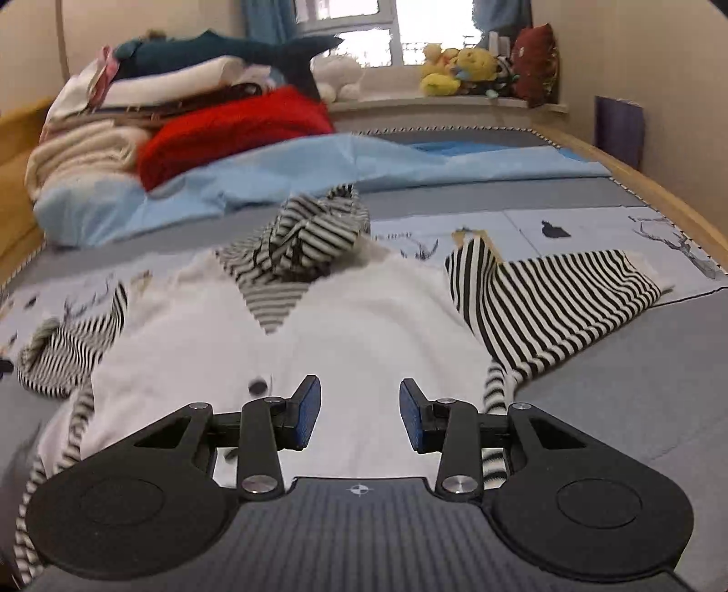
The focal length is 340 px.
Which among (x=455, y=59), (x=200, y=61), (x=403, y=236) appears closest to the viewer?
(x=403, y=236)

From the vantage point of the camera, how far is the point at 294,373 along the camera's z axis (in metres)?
0.34

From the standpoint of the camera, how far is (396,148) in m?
0.78

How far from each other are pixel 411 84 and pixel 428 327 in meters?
1.40

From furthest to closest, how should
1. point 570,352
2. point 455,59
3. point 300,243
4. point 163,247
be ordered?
point 455,59 → point 163,247 → point 300,243 → point 570,352

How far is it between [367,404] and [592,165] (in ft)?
3.13

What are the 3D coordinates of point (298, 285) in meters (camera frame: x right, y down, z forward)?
(-0.089, -0.031, 0.471)

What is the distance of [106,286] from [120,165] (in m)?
0.48

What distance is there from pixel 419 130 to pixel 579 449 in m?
1.35

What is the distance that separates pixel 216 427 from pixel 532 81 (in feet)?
5.01

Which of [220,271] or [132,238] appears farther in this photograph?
[132,238]

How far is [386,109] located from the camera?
1178mm

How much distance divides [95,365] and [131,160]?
2.479 ft

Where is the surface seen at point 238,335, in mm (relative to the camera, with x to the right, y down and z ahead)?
(-153, 35, 404)

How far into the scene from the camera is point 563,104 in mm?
1072

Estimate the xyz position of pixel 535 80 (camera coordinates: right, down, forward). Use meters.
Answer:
(0.701, -0.914, 1.023)

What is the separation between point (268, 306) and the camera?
44.3cm

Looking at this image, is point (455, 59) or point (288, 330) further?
point (455, 59)

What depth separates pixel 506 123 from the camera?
1177 mm

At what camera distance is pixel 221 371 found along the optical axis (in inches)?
14.03

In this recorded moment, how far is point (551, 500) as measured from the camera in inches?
1.88

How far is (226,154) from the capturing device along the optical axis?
30.60 inches

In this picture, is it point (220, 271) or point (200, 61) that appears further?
point (200, 61)
